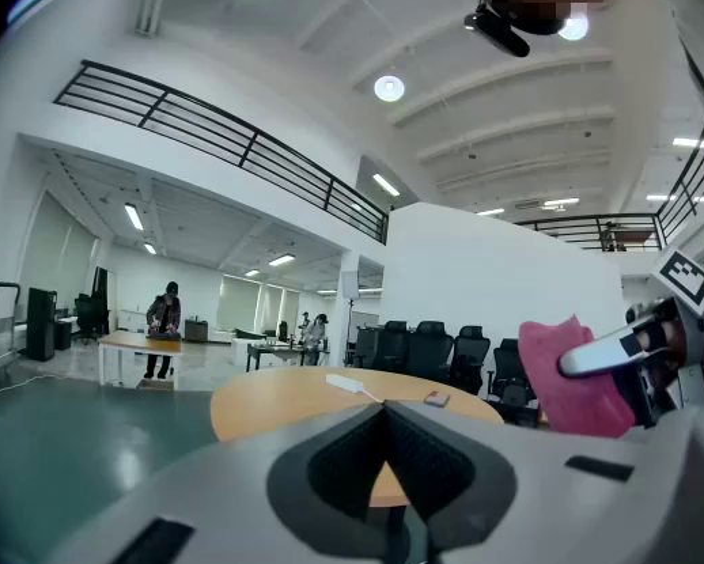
Operator: For this photo, is the point at 470,243 or the point at 454,148 closer to the camera?
A) the point at 470,243
B) the point at 454,148
Robot: A
Operator: From this vantage point, how far off is the point at 368,178?
A) 3.97 meters
B) 6.38 meters
Robot: B
Operator: quick check: the point at 462,318 or the point at 446,224 closer to cam?
A) the point at 446,224
B) the point at 462,318
Robot: B
Operator: Distance of the point at 333,218 from the lens?
A) 2.81 meters
B) 4.02 meters
Robot: B
